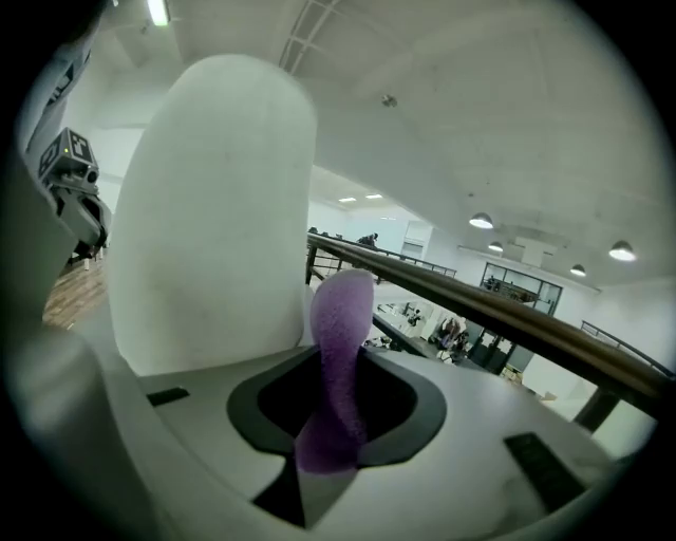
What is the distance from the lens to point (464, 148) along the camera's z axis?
2060mm

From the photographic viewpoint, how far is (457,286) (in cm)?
32.9

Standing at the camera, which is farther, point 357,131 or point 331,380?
point 357,131

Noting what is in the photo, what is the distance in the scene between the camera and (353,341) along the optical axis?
94mm

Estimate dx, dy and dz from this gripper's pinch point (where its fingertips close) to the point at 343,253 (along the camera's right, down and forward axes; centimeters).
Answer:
(3.0, -11.8, 64.2)

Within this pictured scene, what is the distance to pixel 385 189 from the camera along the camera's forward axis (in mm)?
3152

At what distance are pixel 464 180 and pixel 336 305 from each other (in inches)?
172.91

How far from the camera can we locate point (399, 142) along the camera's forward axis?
2.413 m

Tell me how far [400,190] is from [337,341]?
3853 mm

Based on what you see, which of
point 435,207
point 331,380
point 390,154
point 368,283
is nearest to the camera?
point 331,380

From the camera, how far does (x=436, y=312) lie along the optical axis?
5.945 m

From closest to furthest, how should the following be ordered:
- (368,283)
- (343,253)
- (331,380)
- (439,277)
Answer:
(331,380), (368,283), (439,277), (343,253)

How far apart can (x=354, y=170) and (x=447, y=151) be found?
74.74 inches

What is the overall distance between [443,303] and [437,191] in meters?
4.227

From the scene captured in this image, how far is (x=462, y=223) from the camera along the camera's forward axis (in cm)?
434.3

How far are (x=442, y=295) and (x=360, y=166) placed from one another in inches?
120.35

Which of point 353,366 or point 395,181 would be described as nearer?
point 353,366

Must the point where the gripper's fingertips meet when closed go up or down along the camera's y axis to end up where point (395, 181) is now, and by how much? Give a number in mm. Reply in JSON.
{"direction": "up", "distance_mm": 1868}

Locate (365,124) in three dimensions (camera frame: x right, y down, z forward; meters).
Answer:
(0.457, -2.408, 2.135)

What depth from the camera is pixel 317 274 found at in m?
1.030

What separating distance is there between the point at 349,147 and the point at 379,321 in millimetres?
2943

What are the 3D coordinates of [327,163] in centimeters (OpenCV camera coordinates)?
(-19.4, -183.4, 252.7)

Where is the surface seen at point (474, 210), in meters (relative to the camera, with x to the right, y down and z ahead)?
(3.878, -1.596, 3.589)

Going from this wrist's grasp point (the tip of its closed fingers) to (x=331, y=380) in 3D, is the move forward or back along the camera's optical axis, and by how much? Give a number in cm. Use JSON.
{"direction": "back", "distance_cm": 1.9}

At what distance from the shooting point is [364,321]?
100 mm

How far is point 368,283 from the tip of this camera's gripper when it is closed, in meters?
0.050

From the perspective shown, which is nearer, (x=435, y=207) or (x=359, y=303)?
(x=359, y=303)
